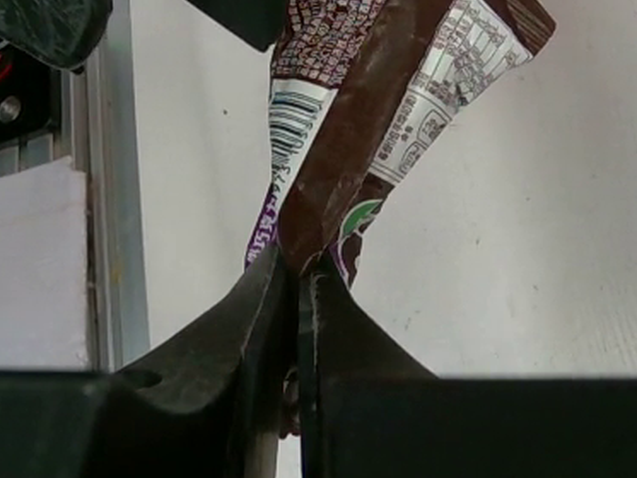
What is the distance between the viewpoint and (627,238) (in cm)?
32.9

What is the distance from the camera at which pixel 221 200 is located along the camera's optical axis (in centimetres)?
41.1

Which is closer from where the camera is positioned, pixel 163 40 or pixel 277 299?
pixel 277 299

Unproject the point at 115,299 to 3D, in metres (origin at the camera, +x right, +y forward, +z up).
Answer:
(-0.129, 0.430, -0.038)

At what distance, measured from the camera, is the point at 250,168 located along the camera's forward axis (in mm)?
409

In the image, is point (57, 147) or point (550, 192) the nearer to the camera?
point (550, 192)

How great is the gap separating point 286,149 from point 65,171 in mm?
363

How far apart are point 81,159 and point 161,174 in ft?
0.232

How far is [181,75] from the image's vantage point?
1.449 feet

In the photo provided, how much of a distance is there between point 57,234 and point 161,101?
0.368ft

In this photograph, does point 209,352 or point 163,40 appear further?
point 163,40

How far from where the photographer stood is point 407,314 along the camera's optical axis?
1.174ft

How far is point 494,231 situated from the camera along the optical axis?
352mm

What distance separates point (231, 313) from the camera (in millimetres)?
101

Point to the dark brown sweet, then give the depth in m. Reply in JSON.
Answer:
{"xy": [378, 89], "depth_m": 0.132}

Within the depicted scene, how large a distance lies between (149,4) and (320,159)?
0.387 meters

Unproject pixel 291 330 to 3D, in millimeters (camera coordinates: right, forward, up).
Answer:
(-4, 96, -13)

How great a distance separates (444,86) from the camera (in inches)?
5.33
